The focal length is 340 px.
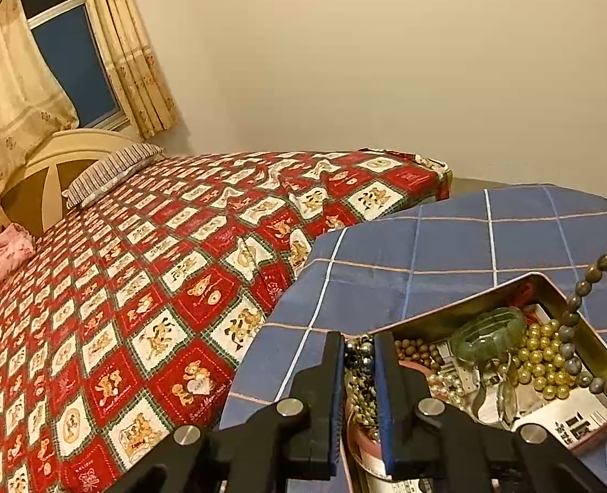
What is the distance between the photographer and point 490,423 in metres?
0.195

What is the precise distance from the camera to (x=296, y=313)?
35.9 centimetres

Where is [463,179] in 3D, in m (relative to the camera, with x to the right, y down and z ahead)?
(0.767, -0.331, 1.470)

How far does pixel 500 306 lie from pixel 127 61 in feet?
7.621

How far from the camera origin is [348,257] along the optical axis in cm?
39.0

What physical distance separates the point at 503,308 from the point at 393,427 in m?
0.229

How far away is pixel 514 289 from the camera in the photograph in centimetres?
24.6

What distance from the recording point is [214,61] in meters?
2.174

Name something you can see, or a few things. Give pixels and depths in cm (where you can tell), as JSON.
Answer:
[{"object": "blue checked tabletop", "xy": [462, 239], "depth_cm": 36.6}, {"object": "green bangle", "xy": [489, 329]}, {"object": "tin", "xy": [606, 427], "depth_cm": 11.8}]

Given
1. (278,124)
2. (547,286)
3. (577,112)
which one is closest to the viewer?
(547,286)

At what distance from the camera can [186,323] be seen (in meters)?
0.417

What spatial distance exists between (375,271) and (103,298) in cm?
53.5

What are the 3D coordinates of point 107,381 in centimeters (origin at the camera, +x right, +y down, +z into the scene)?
(-27.3, 17.6, 37.1)

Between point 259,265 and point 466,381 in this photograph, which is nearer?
point 466,381

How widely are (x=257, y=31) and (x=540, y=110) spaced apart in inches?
64.07

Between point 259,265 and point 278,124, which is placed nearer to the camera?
point 259,265

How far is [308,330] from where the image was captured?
336 millimetres

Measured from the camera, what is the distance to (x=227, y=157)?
117.3 centimetres
